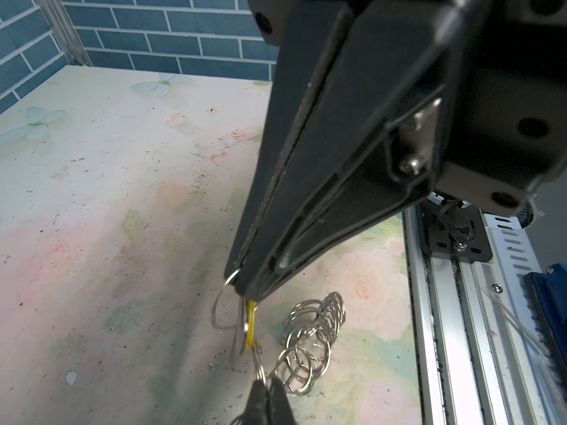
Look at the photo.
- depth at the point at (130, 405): 208 millimetres
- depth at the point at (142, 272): 287 millimetres
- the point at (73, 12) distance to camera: 585 millimetres
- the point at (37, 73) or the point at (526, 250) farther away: the point at (37, 73)
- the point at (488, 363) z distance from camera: 247 millimetres
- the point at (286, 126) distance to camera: 68 millimetres
